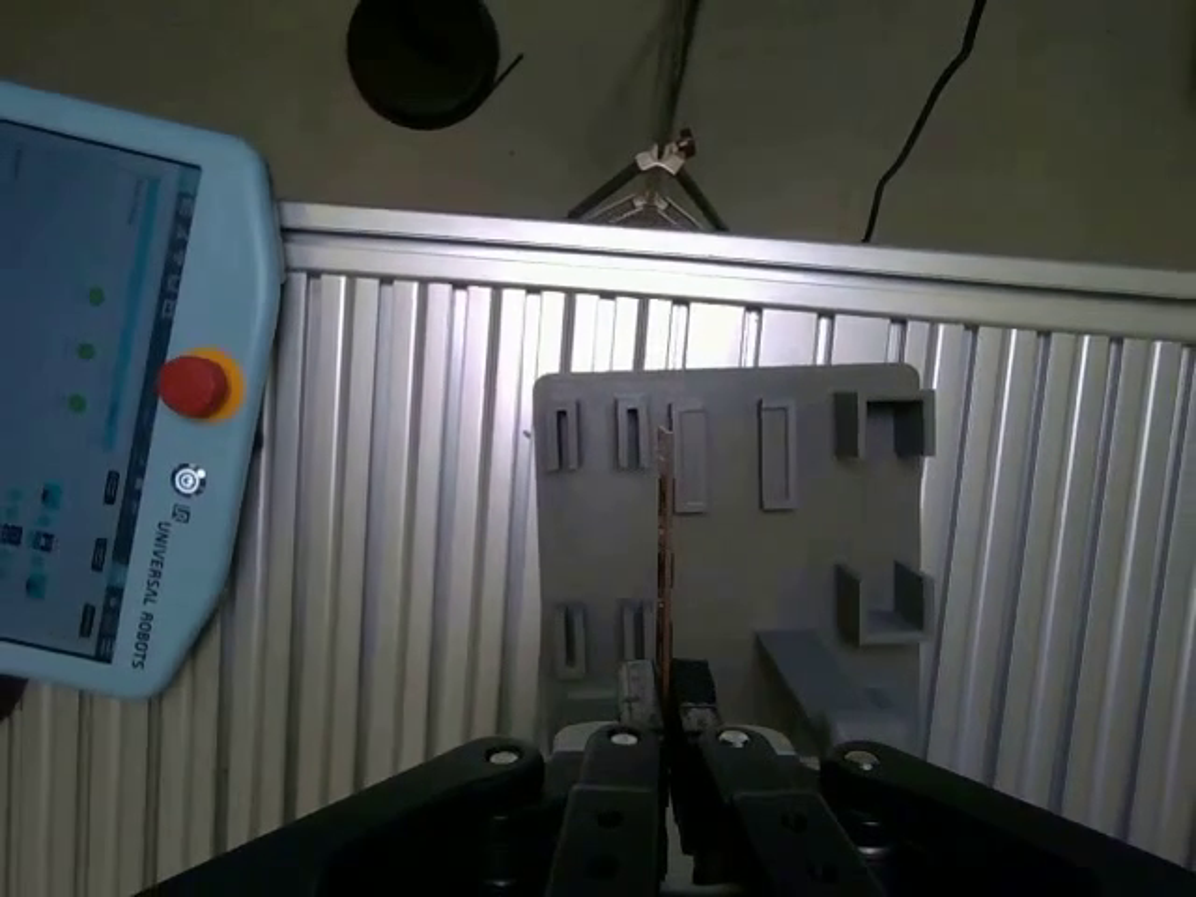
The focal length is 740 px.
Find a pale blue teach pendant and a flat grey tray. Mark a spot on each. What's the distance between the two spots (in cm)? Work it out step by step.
Pale blue teach pendant: at (94, 374), depth ≈ 37.1 cm
Flat grey tray: at (785, 563), depth ≈ 39.9 cm
Offset in the image plane ≈ 37.1 cm
Depth offset = 39.9 - 37.1 = 2.8 cm
Total distance = √(offset in the image plane² + depth offset²) = √(37.1² + 2.8²) = 37.2 cm
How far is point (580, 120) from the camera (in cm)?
119.5
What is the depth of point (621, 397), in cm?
38.5
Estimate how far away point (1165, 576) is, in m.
0.41
